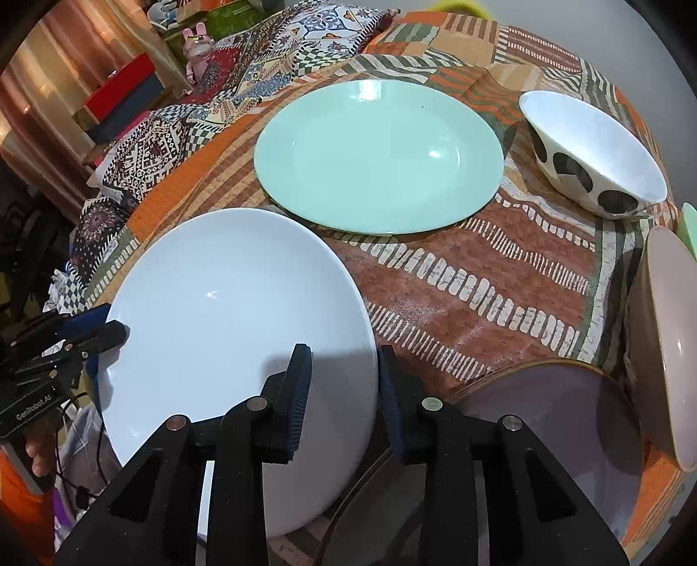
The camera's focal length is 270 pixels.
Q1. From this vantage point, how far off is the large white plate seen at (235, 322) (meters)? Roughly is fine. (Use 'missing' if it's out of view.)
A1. ~0.14 metres.

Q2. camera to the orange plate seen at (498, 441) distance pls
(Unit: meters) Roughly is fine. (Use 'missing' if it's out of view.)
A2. missing

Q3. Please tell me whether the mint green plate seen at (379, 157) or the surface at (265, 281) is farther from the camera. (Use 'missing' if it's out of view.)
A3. The mint green plate seen at (379, 157).

